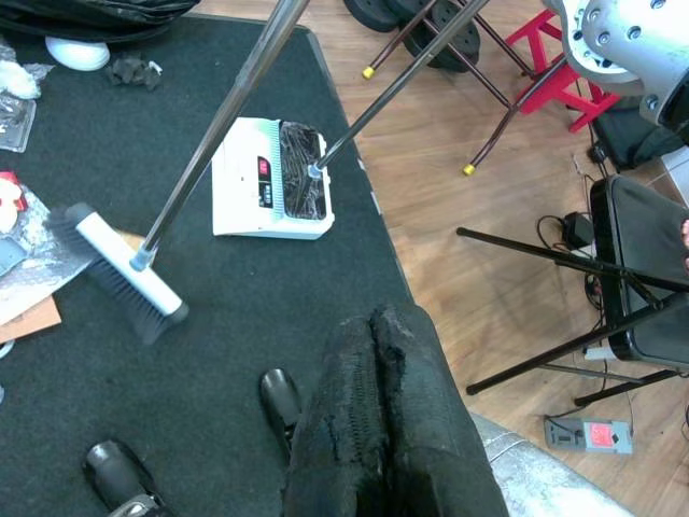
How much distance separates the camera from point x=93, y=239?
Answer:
60.9cm
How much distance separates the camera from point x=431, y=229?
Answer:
106.6cm
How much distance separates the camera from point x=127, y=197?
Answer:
72.9cm
